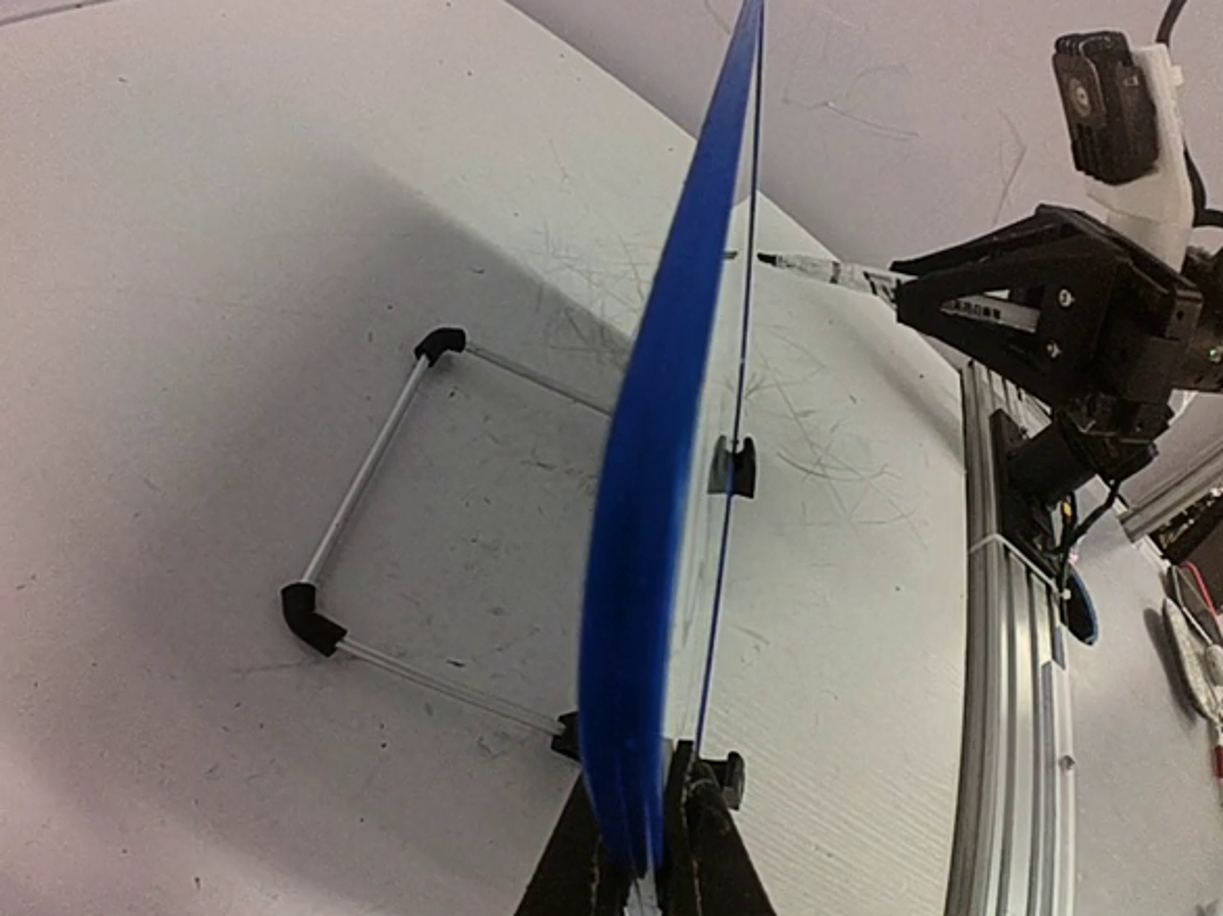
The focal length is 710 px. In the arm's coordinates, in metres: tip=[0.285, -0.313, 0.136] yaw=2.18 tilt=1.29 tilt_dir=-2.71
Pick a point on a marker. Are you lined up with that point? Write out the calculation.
Marker: pixel (846, 274)
Where the gripper would land if it went straight down: (413, 878)
Offset right in the image ≈ 0.079 m
Offset up in the image ≈ 0.191 m
Image right, in the arm's axes = (cos(yaw), sin(yaw)) = (cos(2.18), sin(2.18)) = (-0.572, 0.820)
Image up, in the arm's axes = (-sin(yaw), cos(yaw)) = (-0.820, -0.572)
Move = offset right × image right + offset up × image up = 0.079 × (-0.572, 0.820) + 0.191 × (-0.820, -0.572) = (-0.202, -0.044) m
New position = tip + move = (0.285, -0.313) + (-0.202, -0.044) = (0.083, -0.357) m
Length of the move = √((-0.202)² + (-0.044)²) = 0.207 m
Lined up (within 0.02 m)? 0.207 ≥ 0.02, so no
